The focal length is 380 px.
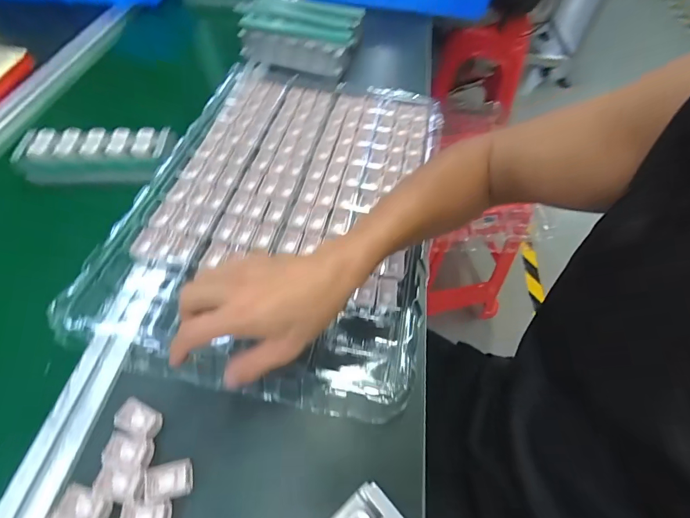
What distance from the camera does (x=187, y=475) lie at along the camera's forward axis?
12.28 inches

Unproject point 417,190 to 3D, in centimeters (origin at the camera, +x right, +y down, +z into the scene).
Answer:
(6.8, -6.4, 35.4)

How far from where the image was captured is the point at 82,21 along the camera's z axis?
928mm

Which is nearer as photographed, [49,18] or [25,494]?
[25,494]

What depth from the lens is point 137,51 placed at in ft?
3.437

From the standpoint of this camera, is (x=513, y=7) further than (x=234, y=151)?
Yes

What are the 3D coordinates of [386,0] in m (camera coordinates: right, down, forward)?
(0.092, -0.570, 0.833)

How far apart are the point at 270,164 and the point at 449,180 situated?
0.270 metres

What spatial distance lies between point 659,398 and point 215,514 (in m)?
0.322

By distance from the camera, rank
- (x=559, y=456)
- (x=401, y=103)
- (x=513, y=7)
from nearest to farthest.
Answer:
(x=559, y=456), (x=401, y=103), (x=513, y=7)

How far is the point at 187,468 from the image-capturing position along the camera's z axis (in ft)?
1.033

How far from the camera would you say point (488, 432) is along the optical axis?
14.65 inches

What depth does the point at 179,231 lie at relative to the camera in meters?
0.455

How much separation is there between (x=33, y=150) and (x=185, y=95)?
0.832m

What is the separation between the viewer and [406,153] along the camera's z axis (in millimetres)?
555

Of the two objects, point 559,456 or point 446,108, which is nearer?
point 559,456

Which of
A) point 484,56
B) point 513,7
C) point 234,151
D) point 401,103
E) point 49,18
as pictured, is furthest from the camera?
point 484,56

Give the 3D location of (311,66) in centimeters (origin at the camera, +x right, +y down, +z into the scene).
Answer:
(-6.1, -34.6, 67.9)

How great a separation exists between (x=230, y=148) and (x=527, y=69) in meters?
2.185

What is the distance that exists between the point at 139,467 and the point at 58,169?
1.379 feet

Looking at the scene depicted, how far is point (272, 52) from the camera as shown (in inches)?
26.51

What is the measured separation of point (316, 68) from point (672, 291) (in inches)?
25.05

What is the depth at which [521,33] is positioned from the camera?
1.420 metres
